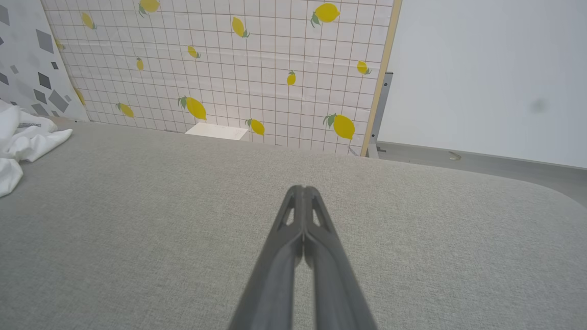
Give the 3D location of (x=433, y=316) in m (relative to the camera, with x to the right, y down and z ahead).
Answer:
(0.123, 0.133, 0.214)

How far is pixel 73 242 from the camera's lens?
25.9 cm

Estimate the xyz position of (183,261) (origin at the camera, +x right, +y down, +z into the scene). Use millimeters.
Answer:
(-109, 96, 248)

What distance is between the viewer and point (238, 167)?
0.393m

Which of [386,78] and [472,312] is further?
[386,78]

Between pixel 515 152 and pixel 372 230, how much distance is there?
1.107m

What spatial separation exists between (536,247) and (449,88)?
0.821 metres

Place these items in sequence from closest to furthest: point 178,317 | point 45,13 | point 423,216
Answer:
point 178,317 → point 423,216 → point 45,13

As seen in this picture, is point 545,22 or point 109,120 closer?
point 545,22

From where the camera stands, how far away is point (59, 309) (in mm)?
207

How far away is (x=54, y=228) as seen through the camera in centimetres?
27.3

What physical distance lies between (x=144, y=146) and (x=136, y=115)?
790 mm

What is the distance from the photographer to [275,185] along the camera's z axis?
35.4 centimetres

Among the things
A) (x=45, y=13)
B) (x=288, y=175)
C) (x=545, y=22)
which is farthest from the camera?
(x=45, y=13)

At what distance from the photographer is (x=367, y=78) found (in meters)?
0.819

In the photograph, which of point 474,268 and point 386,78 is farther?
point 386,78

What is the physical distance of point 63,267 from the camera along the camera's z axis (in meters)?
0.236

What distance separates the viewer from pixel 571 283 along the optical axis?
0.247 meters

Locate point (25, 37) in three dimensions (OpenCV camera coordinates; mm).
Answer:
(-1096, -523, 979)

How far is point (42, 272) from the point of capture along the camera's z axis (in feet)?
0.758

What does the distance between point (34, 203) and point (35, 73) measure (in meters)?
1.206

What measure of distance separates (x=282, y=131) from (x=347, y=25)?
16.43 inches

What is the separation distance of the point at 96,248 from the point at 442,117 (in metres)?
1.134
